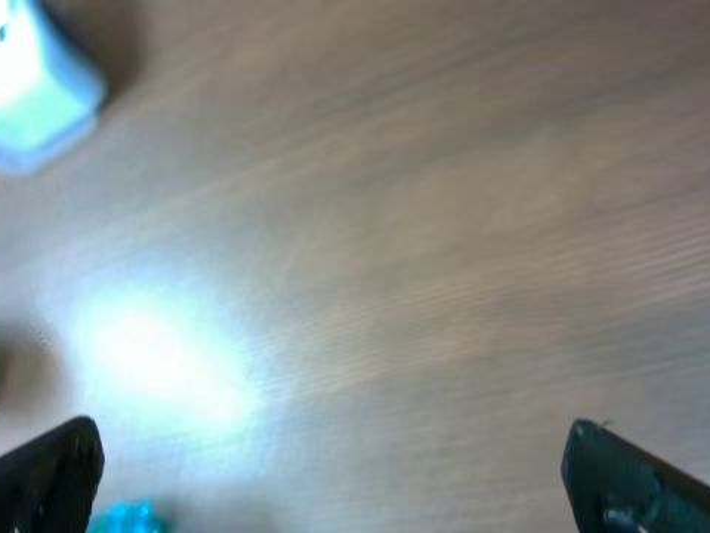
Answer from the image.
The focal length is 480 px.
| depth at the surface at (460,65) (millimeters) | 268 |
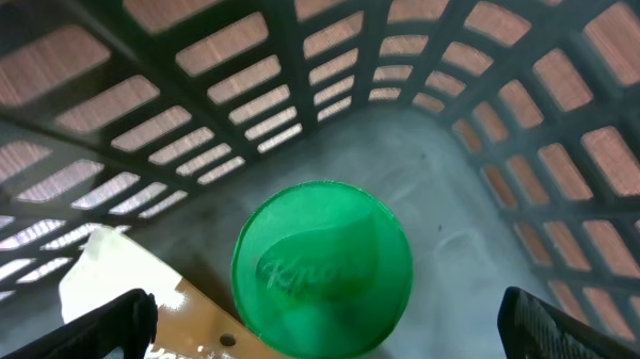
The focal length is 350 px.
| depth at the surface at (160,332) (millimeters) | 160 |
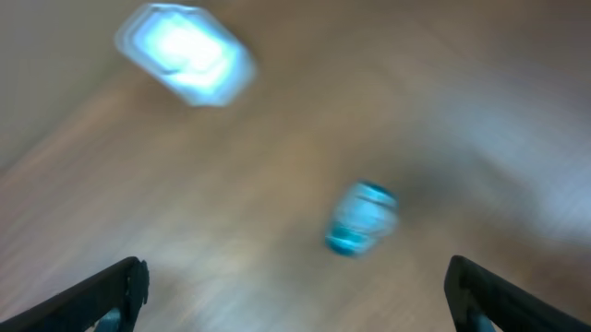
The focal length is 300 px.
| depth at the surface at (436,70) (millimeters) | 439 |
